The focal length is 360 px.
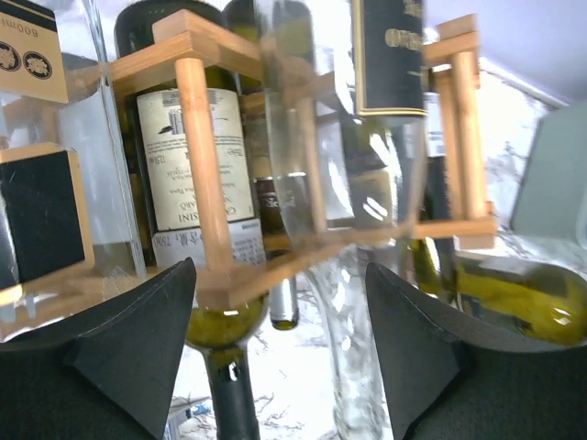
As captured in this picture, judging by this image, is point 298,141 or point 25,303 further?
point 298,141

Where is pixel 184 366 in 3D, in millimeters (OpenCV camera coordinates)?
(-121, 154, 389)

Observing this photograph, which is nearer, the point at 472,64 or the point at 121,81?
the point at 121,81

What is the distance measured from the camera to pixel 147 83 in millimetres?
175

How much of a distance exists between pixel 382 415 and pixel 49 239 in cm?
20.0

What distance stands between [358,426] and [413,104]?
18.7 cm

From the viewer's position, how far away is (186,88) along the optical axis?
0.517 feet

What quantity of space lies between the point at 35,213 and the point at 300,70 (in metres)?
0.12

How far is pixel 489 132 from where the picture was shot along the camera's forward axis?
1.655ft

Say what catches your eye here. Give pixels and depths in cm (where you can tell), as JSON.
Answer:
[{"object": "clear glass bottle", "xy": [353, 302]}, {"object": "rack", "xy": [204, 156], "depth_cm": 16.0}]

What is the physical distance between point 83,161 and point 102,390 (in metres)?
0.10

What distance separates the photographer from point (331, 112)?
0.16m

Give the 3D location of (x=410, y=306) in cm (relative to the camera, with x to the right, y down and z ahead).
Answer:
(3.0, 2.2, 9.6)

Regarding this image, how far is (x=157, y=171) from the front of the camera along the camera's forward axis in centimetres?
18.8

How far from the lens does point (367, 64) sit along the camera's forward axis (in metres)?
0.15

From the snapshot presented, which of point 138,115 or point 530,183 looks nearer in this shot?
point 138,115

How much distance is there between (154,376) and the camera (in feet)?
0.35

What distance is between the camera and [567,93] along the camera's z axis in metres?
0.52
